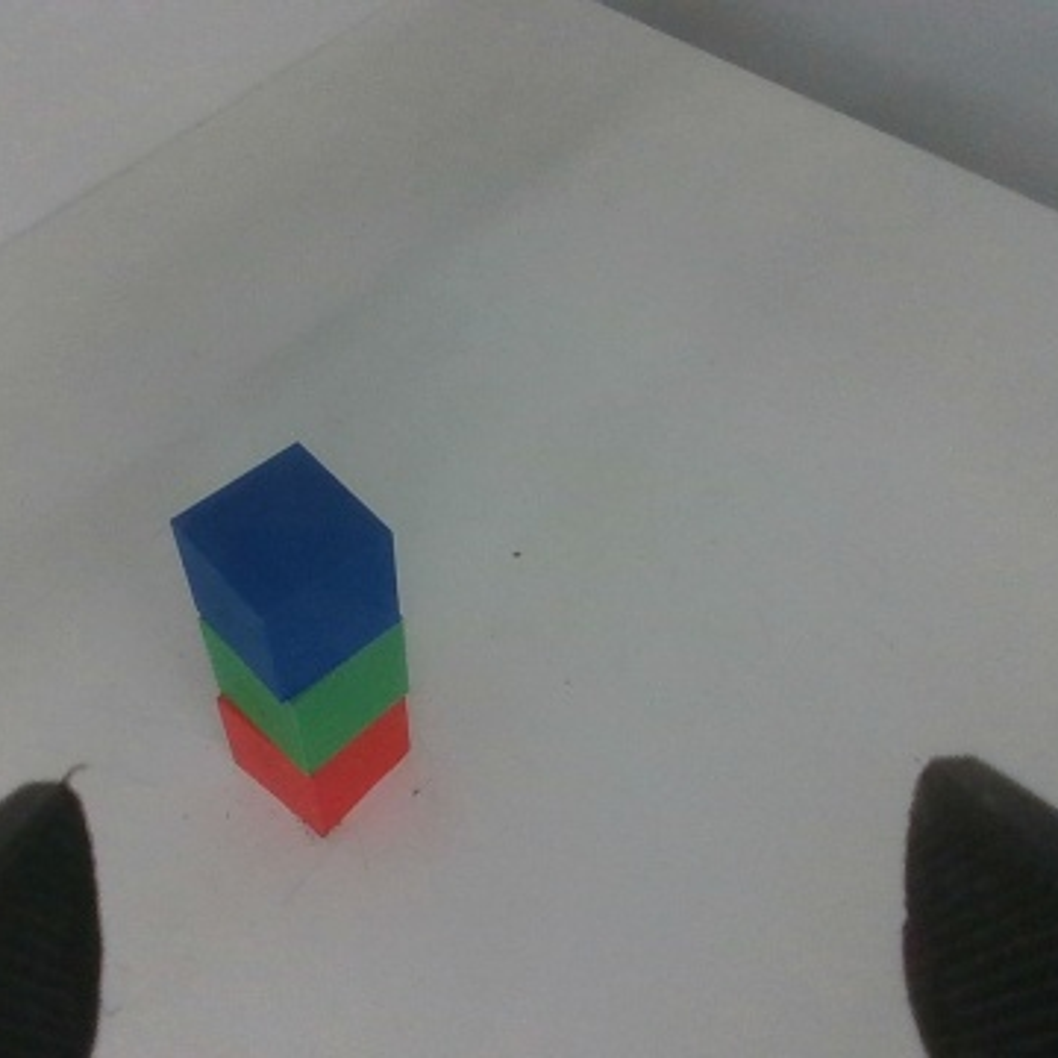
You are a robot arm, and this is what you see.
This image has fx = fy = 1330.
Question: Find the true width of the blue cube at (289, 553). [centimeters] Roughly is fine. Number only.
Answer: 6

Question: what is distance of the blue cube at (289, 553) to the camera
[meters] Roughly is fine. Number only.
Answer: 0.42

